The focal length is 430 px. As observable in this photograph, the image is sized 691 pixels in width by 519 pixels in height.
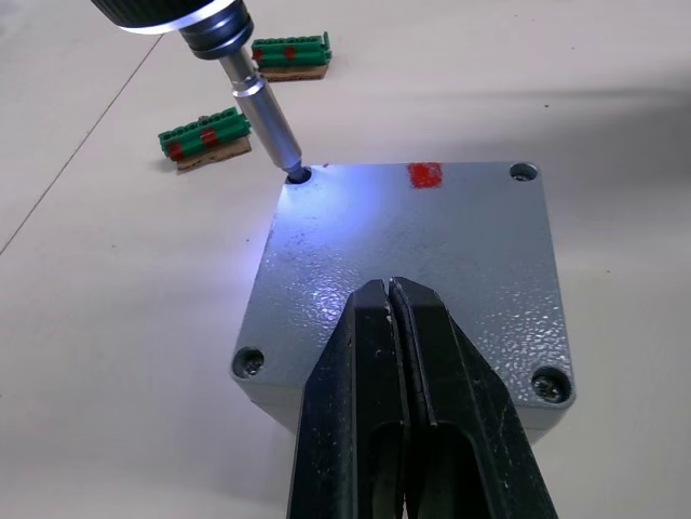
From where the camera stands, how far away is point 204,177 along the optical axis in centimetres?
22.5

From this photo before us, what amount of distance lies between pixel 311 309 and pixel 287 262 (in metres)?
0.017

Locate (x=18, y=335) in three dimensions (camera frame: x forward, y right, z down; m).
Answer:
(0.184, -0.148, 0.034)

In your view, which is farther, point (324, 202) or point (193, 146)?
point (193, 146)

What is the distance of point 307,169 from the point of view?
0.434ft

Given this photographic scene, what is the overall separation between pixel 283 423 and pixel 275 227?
2.19 inches

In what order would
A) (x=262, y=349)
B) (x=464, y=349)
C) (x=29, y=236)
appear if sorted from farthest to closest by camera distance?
(x=29, y=236) > (x=262, y=349) > (x=464, y=349)

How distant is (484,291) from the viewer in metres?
0.102

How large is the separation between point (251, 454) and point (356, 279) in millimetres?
76

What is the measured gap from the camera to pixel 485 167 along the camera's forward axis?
0.125 metres

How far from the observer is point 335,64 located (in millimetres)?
266

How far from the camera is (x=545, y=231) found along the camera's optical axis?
0.362 feet

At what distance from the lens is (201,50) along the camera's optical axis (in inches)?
3.28

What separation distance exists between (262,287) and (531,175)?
0.274 feet

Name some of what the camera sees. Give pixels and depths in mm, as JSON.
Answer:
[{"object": "lid", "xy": [416, 261], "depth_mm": 109}]

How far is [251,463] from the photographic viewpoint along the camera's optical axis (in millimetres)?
138

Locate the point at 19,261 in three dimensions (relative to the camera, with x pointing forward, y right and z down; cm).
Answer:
(20.9, -16.7, 0.1)

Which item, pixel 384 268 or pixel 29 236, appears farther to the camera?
pixel 29 236
